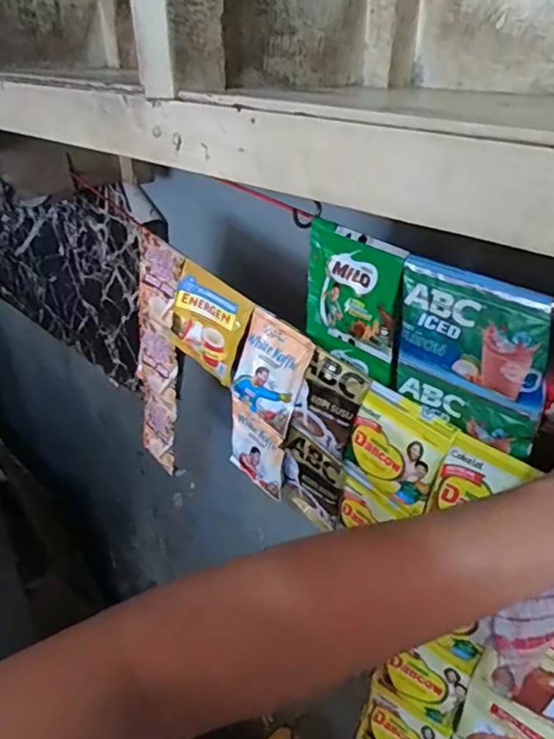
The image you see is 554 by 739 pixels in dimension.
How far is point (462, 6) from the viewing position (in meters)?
0.419

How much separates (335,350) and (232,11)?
275 millimetres

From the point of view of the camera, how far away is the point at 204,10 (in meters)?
0.304

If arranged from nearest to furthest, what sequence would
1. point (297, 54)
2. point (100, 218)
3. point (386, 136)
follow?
point (386, 136), point (297, 54), point (100, 218)

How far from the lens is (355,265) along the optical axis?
0.443 meters

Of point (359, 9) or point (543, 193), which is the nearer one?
point (543, 193)

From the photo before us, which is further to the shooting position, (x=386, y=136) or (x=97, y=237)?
(x=97, y=237)

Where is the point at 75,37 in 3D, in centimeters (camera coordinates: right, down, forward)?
(-23.9, -39.3, 64.7)

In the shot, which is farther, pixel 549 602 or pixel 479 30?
pixel 479 30

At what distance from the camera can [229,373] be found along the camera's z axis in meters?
0.578

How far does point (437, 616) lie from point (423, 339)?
207 millimetres

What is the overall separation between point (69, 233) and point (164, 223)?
34.4 cm

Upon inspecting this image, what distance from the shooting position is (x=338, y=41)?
42.6 centimetres

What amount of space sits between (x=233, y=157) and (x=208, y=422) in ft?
2.336

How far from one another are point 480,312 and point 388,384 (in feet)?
0.396

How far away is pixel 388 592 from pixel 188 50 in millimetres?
313

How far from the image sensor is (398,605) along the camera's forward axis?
283 mm

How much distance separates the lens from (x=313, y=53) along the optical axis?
16.26 inches

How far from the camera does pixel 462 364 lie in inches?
15.88

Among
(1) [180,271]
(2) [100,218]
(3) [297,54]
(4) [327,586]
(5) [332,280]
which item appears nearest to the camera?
(4) [327,586]

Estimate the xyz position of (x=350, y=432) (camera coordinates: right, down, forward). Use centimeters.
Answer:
(6.7, 5.7, 49.5)

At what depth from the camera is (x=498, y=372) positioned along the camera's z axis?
0.383 m

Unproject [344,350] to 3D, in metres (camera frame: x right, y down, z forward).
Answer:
(0.062, -0.018, 0.497)
